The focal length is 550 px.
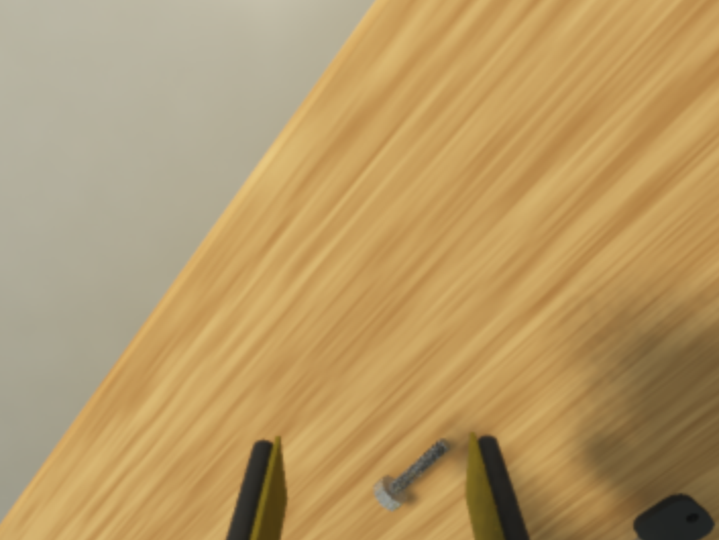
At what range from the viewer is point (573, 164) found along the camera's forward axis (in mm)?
124

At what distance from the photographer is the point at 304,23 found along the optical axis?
2.288ft

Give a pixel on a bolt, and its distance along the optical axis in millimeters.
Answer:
[394,486], 152 millimeters

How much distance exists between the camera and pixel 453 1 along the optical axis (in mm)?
113

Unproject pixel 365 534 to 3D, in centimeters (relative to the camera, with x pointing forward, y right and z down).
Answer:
(16.7, 0.2, 8.5)

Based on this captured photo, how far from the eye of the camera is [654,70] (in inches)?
4.58

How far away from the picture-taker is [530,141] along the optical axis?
0.400 feet

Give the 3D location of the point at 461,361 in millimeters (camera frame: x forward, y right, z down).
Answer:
(143, 27, 25)

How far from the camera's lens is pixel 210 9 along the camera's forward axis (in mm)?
695

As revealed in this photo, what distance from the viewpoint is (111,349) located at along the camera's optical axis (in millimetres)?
870

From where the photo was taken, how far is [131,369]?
14.6cm
